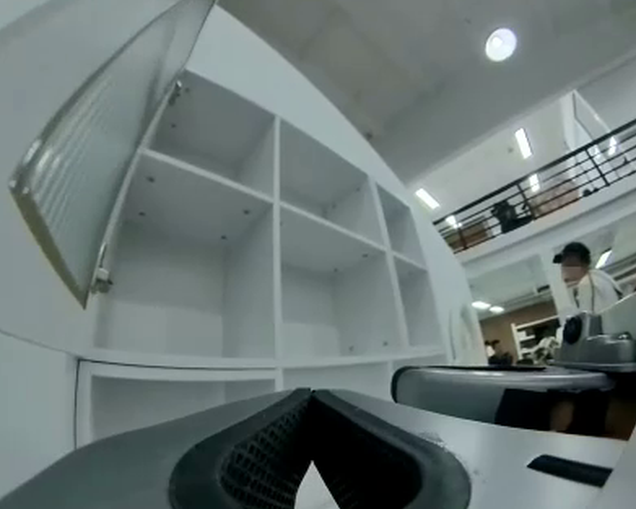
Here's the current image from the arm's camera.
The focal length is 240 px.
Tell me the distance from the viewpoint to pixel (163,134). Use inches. 23.9 in
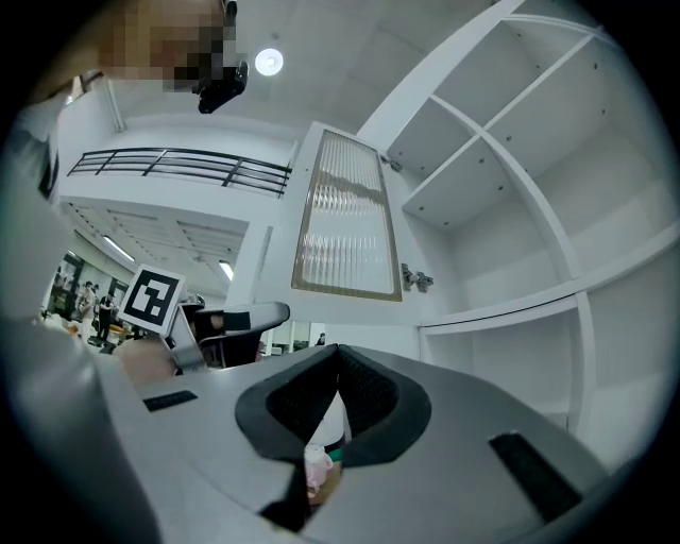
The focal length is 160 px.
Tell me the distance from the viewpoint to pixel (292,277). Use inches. 9.3 in
